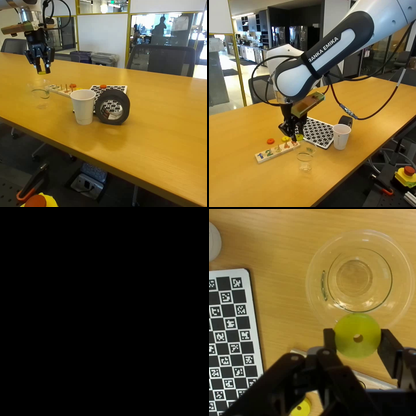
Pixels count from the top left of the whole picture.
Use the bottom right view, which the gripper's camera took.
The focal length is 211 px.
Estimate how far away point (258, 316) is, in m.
0.320
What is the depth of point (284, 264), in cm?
29.7
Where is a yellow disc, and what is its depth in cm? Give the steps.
Pixel: (357, 328)
Edges: (354, 313), (361, 357)
Span in the image = √((361 − 354)² + (357 − 313)²) = 45 px
Physical span ≈ 3.5 cm
Distance from the camera = focal length × physical span / span in the image = 211 × 3.5 / 45 = 16.4 cm
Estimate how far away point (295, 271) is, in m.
0.297
